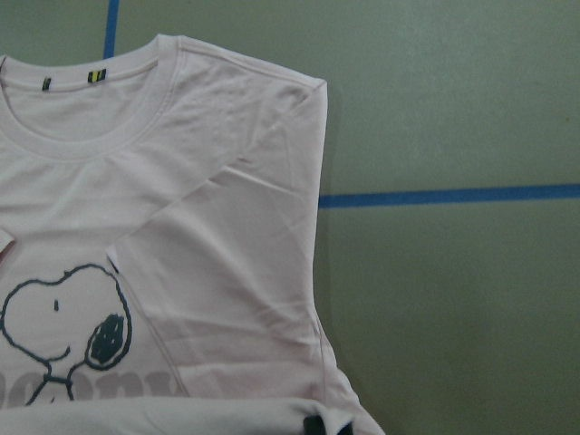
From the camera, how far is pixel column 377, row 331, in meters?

0.285

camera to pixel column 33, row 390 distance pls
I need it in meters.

0.311

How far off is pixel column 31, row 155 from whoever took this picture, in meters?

0.358

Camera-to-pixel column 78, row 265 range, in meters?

0.328

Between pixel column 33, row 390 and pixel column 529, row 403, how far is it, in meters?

0.346

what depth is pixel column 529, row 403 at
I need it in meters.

0.262

